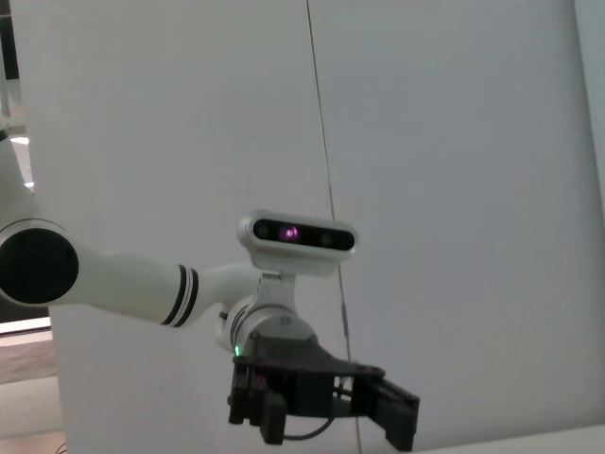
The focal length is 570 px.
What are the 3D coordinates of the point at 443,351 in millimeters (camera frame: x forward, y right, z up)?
(817, 191, -175)

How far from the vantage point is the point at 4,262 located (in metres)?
0.418

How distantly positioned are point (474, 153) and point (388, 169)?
0.123 m

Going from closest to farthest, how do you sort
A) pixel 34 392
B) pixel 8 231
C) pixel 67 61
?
1. pixel 8 231
2. pixel 67 61
3. pixel 34 392

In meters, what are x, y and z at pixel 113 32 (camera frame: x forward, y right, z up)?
(0.782, -0.264, 0.265)

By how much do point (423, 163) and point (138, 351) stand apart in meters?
0.474

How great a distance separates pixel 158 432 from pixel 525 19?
30.15 inches

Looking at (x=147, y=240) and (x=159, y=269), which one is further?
(x=147, y=240)

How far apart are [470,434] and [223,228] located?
0.453m

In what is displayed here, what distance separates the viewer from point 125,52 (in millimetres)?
784

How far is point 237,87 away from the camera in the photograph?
79.4cm

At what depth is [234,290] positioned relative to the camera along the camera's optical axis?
0.524 meters

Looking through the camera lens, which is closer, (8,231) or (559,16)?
(8,231)

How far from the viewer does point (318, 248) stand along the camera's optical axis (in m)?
0.455

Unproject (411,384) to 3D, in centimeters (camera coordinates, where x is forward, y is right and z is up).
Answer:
(81.2, 14.5, -22.0)

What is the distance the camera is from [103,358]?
2.559 feet

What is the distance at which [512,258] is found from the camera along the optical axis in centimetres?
82.4

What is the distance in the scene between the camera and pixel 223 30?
0.791m

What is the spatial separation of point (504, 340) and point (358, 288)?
221 mm

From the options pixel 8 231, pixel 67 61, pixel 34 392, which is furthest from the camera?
pixel 34 392

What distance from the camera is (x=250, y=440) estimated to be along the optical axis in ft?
2.594

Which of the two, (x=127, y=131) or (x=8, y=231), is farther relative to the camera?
(x=127, y=131)

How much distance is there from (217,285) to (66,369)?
1.249 feet
